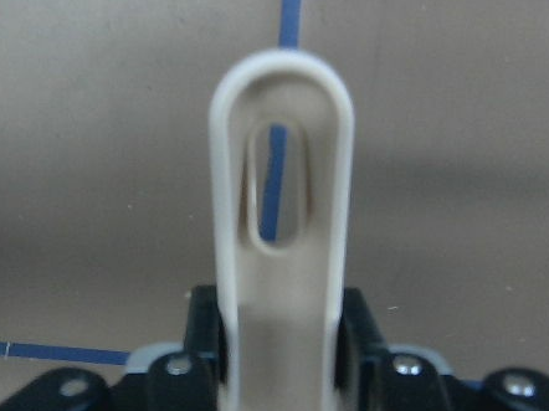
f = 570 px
- farther from viewpoint the spot at (258, 168) vs the spot at (307, 344): The spot at (258, 168)
- the spot at (380, 257) behind the spot at (224, 313) (depth): 0.198 m
- the spot at (24, 298) behind the spot at (348, 322) (depth): 0.198 m
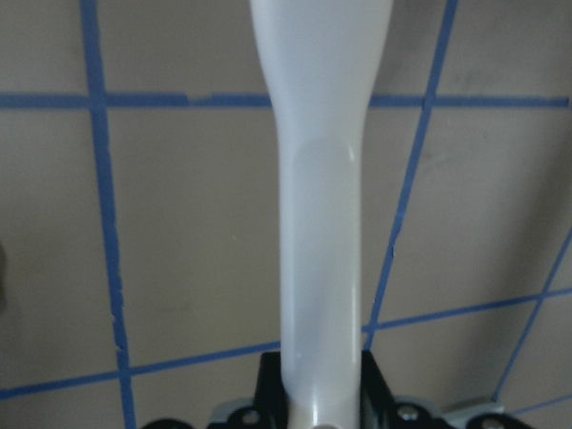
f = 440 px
- farther from viewpoint the spot at (152, 167) vs the spot at (168, 318): The spot at (168, 318)
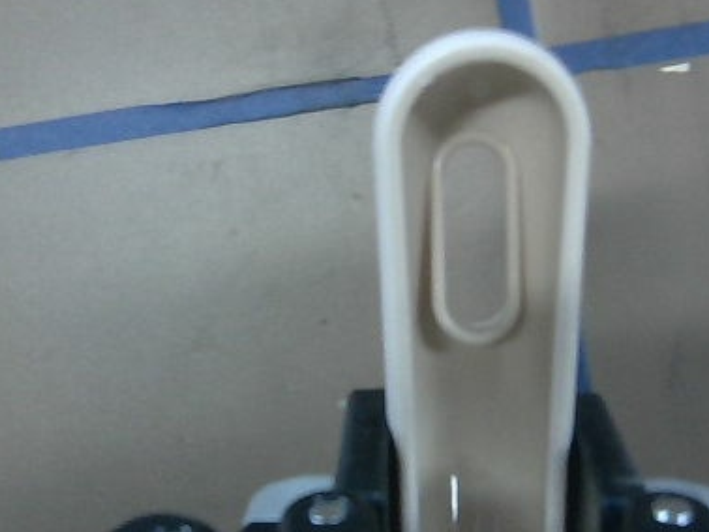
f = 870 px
- farther from viewpoint the spot at (383, 396) vs the spot at (29, 145): The spot at (29, 145)
